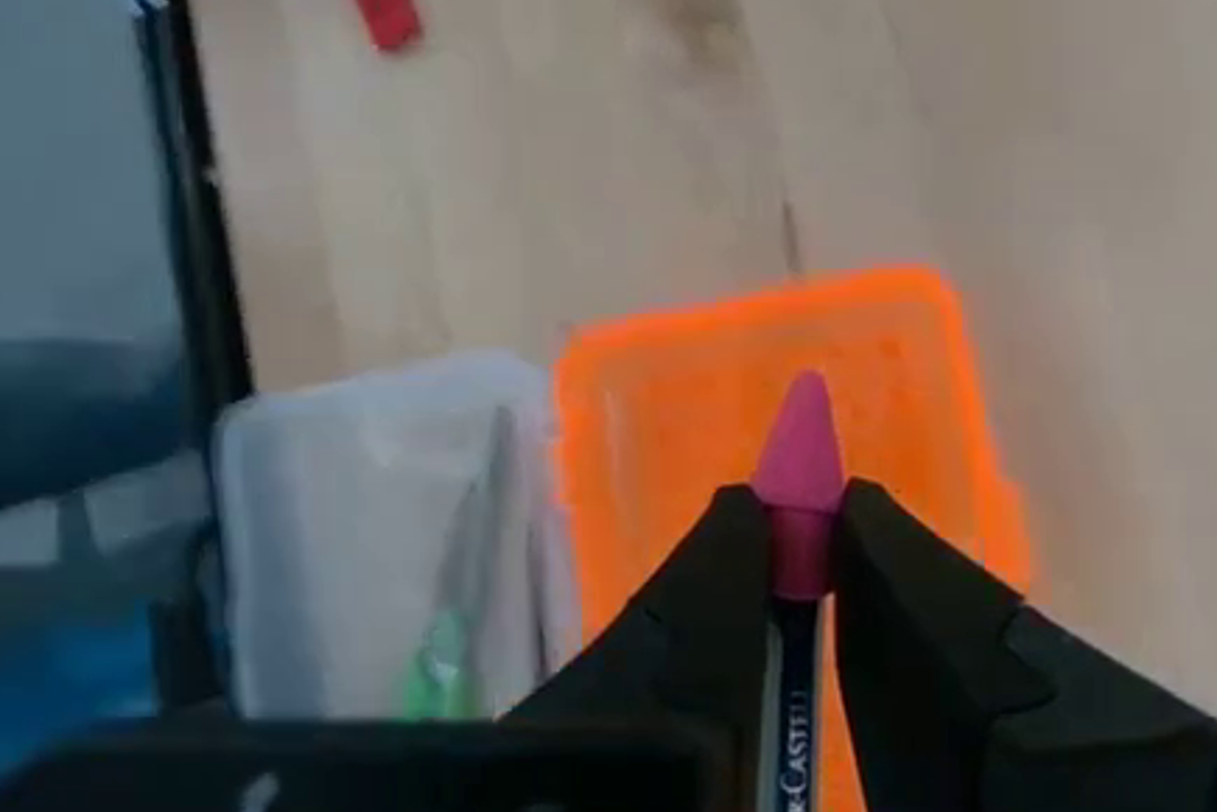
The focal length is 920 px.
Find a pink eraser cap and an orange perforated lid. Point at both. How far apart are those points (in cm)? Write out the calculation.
Pink eraser cap: at (801, 483), depth ≈ 10.3 cm
Orange perforated lid: at (675, 379), depth ≈ 32.1 cm
Gap across the image ≈ 2.5 cm
Depth gap = 32.1 − 10.3 = 21.8 cm
Straight-line distance = √(gap across the image² + depth gap²) = √(2.5² + 21.8²) = 21.9 cm
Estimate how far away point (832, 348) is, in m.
0.31
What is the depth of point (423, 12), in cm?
36.3
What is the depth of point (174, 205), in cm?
39.1
